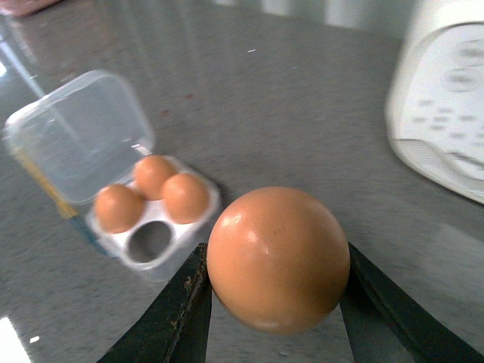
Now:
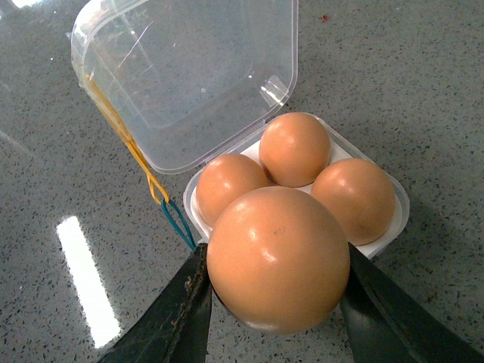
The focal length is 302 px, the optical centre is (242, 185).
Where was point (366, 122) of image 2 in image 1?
[213, 157]
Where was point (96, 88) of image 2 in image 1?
[23, 154]
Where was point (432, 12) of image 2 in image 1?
[253, 86]
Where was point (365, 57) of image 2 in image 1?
[214, 117]
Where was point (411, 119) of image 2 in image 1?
[239, 150]
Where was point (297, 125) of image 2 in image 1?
[152, 161]
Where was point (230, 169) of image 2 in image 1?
[113, 192]
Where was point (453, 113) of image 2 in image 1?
[262, 144]
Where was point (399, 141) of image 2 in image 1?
[232, 165]
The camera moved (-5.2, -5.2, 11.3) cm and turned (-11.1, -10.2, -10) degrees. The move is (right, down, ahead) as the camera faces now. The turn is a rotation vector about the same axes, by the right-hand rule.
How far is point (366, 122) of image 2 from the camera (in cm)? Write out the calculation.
In image 1: (213, 157)
Lens distortion: small
With the camera's turn undone = (213, 157) rotated by (11.1, 10.2, 10) degrees = (278, 96)
Shift in x = 278 - 366 = -88 px
Pixels from centre = 278 - 242 = 36 px
Depth = (focal length · move right - pixels from centre · move ahead) / shift = (302 · (-5.2) - 36 · 11.3) / (-88) = (-1570.4 - 406.8) / (-88) = -1977.2 / (-88) = 22.5 cm
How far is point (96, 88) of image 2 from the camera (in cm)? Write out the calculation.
In image 1: (23, 154)
Lens distortion: small
With the camera's turn undone = (23, 154) rotated by (11.1, 10.2, 10) degrees = (101, 68)
Shift in y = 68 - 88 = -20 px
Pixels from centre = 68 - 185 = -117 px
Depth = (focal length · move down - pixels from centre · move ahead) / shift = (302 · (-5.2) - (-117) · 11.3) / (-20) = (-1570.4 - (-1322.1)) / (-20) = -248.3 / (-20) = 12.4 cm
